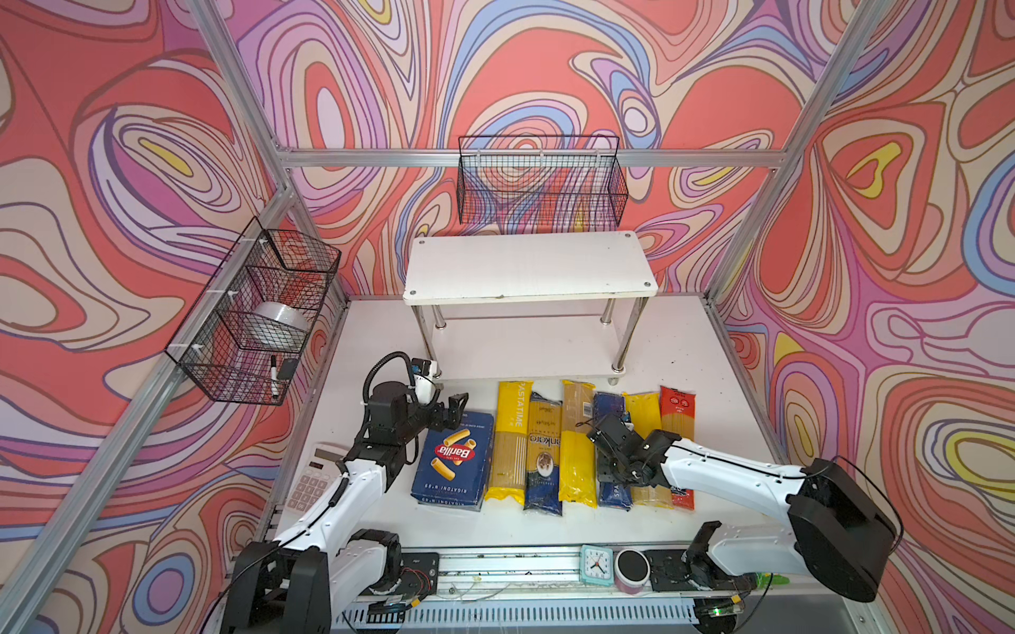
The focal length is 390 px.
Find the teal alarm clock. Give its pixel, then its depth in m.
(596, 561), 0.747 m
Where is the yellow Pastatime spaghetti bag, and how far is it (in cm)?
(510, 447), 89.2 cm
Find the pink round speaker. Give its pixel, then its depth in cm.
(631, 567), 71.0 cm
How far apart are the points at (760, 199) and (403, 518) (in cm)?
116.9
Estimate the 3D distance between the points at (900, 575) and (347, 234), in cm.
140.5
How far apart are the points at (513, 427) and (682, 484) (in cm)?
42.5
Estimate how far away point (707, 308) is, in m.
1.245
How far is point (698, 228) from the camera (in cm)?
111.3
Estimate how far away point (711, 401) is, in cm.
100.1
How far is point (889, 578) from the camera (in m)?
0.694
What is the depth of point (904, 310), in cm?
66.1
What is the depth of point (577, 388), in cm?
98.3
